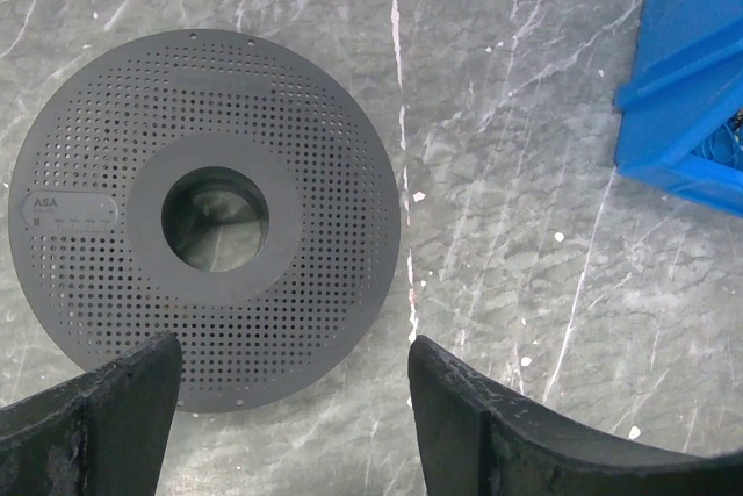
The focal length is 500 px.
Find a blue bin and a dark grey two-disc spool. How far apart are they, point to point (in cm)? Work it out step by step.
Blue bin: pixel (711, 40), depth ≈ 30.1 cm
Dark grey two-disc spool: pixel (197, 110), depth ≈ 25.8 cm
Gap in the image plane ≈ 30.6 cm
Depth gap = 30.1 - 25.8 = 4.3 cm
Straight-line distance = sqrt(gap in the image plane^2 + depth gap^2) = sqrt(30.6^2 + 4.3^2) = 30.9 cm
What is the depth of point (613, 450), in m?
0.07
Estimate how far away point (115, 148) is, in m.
0.25
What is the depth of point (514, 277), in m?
0.36
